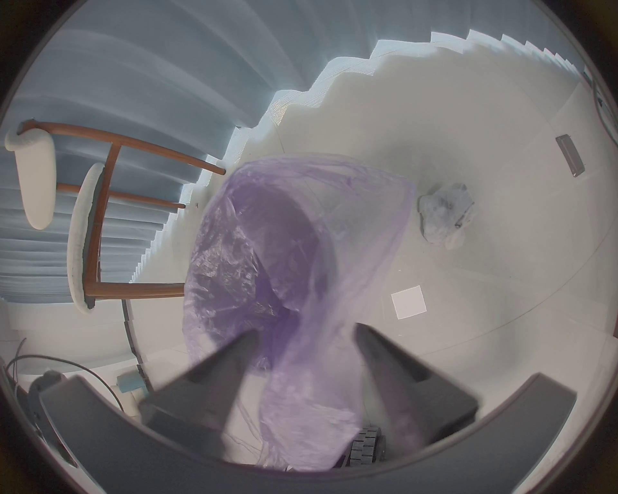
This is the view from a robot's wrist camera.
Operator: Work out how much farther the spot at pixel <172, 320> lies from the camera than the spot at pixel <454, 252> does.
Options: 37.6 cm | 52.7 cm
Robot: 52.7 cm
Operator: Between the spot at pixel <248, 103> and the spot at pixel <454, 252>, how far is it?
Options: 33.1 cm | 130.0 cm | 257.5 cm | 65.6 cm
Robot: 65.6 cm
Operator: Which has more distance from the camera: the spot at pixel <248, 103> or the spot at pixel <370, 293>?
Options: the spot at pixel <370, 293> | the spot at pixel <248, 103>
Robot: the spot at pixel <248, 103>
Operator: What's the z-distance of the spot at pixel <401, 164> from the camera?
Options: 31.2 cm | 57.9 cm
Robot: 31.2 cm
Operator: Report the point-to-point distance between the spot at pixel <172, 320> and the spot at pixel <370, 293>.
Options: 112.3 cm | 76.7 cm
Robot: 112.3 cm
